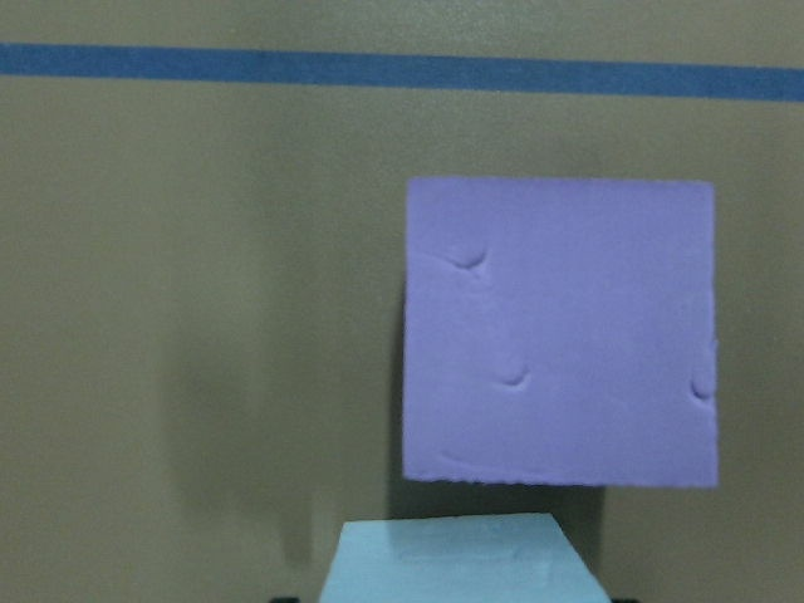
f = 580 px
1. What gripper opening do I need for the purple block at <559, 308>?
6.0 centimetres.
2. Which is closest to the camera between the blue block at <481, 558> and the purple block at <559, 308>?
The purple block.
